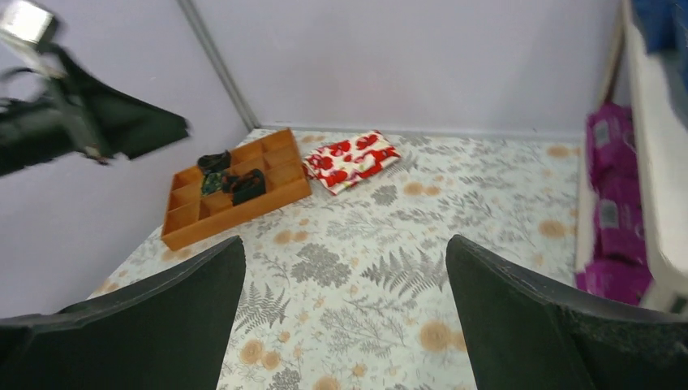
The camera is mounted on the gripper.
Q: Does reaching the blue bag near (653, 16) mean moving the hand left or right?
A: Right.
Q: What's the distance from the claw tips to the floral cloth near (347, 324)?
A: 44 centimetres.
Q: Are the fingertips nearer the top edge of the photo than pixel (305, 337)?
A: Yes.
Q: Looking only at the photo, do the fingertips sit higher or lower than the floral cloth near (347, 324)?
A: Higher.
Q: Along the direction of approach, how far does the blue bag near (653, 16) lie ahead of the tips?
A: 19 centimetres.
